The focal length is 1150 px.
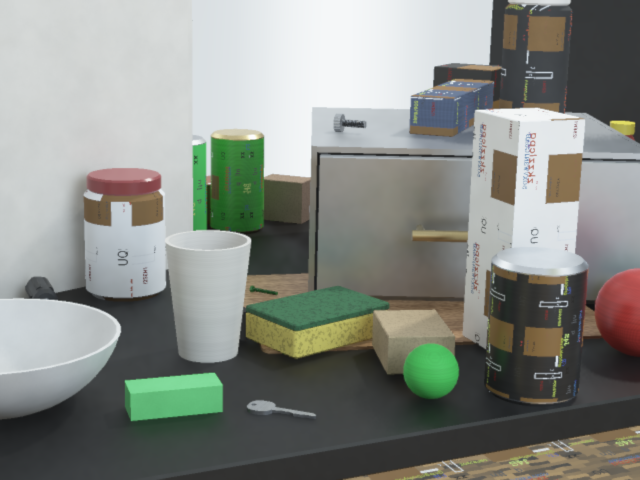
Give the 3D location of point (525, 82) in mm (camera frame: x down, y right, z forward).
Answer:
(-164, 214, 1201)

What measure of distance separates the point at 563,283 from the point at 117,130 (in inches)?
20.30

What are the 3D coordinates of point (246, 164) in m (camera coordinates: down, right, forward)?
(-0.091, -0.089, 1.388)

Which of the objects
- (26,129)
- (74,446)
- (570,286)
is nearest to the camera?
(74,446)

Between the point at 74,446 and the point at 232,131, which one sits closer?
the point at 74,446

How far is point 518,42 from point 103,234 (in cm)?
46.8

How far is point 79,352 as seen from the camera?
91.7 cm

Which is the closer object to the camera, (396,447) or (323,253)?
(396,447)

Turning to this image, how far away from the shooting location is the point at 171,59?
120.0 centimetres

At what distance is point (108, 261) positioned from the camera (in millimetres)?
1113

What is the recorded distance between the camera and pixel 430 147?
3.663ft

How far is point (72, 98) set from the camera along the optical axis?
1.125 m

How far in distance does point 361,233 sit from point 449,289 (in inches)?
4.08

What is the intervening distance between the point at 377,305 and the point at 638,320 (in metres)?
0.223

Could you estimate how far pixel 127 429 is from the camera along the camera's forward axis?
2.707 ft

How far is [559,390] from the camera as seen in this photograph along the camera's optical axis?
0.881m

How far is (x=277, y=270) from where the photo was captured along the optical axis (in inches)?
49.36

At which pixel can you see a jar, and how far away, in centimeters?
[124,234], 110.6 centimeters
